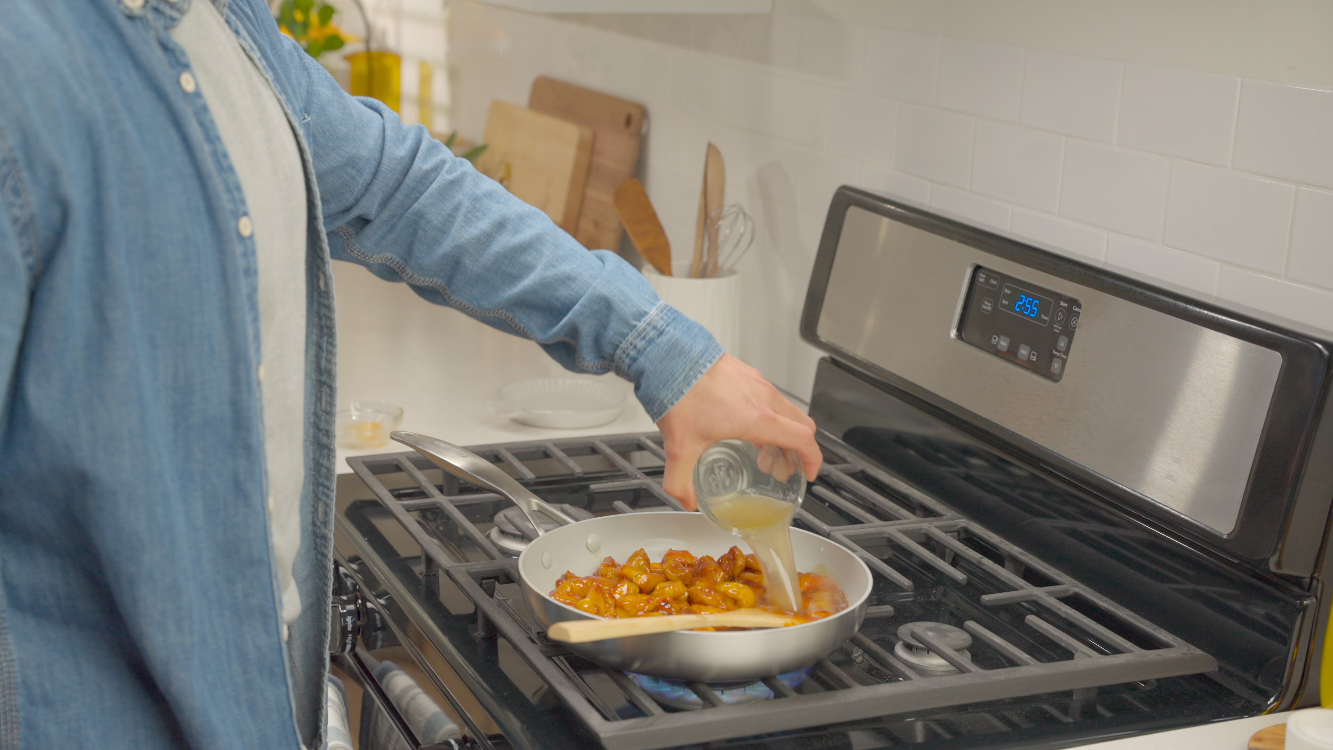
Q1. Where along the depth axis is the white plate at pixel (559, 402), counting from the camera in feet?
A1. 7.1 ft

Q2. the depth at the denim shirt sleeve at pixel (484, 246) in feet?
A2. 5.1 ft

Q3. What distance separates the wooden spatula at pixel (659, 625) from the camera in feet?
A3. 4.4 ft

